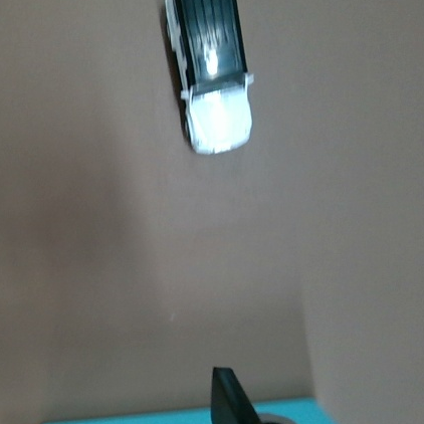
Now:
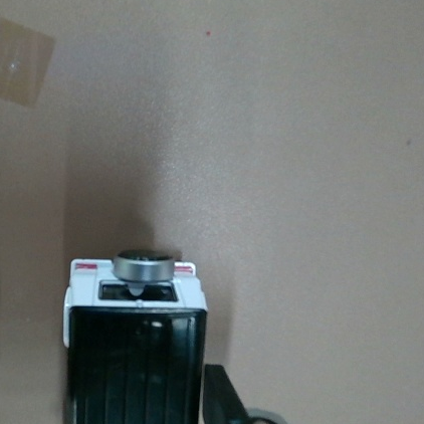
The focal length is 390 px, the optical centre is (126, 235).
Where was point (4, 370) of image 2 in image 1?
[140, 81]
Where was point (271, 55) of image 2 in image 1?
out of view
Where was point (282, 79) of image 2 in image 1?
out of view
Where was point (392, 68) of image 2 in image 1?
out of view
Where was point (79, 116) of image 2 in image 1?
out of view
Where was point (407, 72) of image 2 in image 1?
out of view
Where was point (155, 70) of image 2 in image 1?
out of view
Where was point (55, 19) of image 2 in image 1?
out of view
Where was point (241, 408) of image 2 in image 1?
on the gripper
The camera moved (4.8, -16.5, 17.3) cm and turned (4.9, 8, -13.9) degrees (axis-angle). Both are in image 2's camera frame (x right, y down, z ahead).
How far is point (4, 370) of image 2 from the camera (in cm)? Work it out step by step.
Match in image 1: (140, 81)
Lens distortion: small
Without the rotation = (140, 81) rotated by (-4.9, -8, 13.9) degrees = (118, 119)
Shift in y = 119 - 370 = -251 px
Pixels from centre = 119 - 235 = -116 px
Depth = (focal length · move down - pixels from centre · move ahead) / shift = (390 · (-16.5) - (-116) · 17.3) / (-251) = (-6435 - (-2006.8)) / (-251) = -4428.2 / (-251) = 17.6 cm
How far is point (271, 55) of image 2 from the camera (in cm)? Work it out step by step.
Match in image 1: out of view, so can't triangulate
Depth by eye ≈ 16.2 cm
